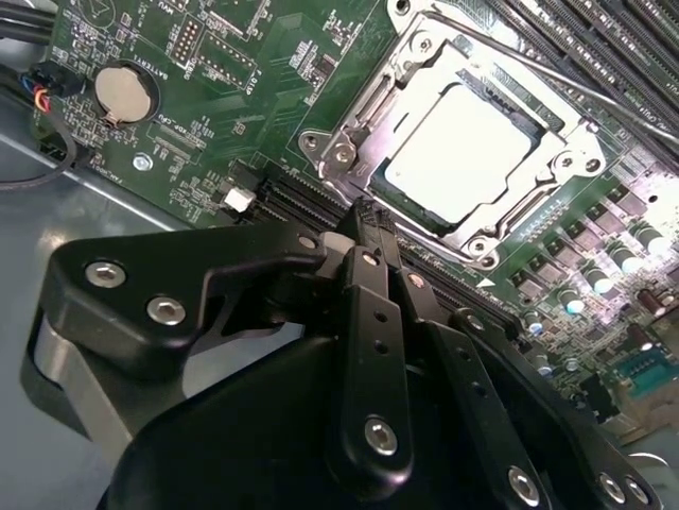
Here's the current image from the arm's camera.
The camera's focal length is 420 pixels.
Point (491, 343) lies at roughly 10.9 centimetres from the camera.
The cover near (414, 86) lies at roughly 14.3 centimetres from the camera.
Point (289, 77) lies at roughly 15.0 centimetres from the camera.
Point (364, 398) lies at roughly 6.8 centimetres from the camera.
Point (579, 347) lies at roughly 21.4 centimetres from the camera.
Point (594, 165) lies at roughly 16.2 centimetres from the camera.
